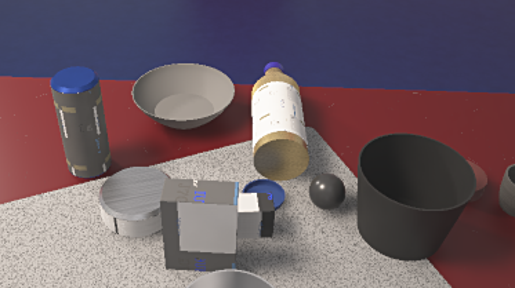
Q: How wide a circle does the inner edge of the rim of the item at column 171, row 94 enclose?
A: 13.9 centimetres
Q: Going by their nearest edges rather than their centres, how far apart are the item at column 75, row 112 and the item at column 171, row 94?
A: 6.1 centimetres
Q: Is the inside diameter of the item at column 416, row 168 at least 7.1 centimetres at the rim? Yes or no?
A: yes
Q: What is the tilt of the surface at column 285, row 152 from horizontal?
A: 90 degrees
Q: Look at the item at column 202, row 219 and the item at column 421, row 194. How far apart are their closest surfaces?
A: 12.9 centimetres
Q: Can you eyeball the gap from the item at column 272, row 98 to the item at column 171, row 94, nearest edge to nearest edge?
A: 2.5 centimetres
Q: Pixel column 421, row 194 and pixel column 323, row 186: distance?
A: 12.3 centimetres
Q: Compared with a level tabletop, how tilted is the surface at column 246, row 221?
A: 90 degrees
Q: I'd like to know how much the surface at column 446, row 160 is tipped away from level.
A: 82 degrees
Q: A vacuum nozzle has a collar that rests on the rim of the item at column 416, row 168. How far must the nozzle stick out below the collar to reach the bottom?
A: 8.6 centimetres
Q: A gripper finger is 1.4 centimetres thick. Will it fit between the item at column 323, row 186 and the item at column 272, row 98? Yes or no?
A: yes
